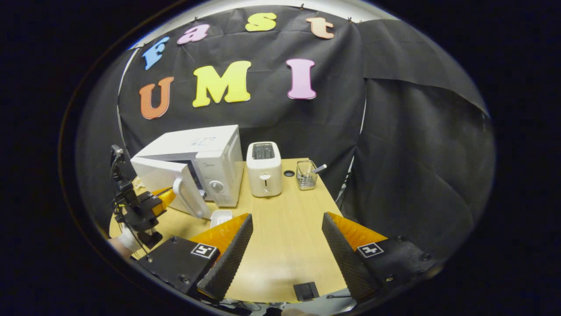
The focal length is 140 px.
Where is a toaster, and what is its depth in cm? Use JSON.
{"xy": [264, 169], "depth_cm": 46.7}
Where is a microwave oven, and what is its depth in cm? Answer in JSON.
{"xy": [206, 149], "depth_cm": 37.1}
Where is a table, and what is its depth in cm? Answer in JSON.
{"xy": [284, 237], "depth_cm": 37.0}
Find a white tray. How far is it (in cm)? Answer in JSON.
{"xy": [221, 217], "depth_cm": 40.6}
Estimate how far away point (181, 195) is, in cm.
27.2
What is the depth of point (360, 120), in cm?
86.4
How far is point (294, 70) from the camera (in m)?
0.66
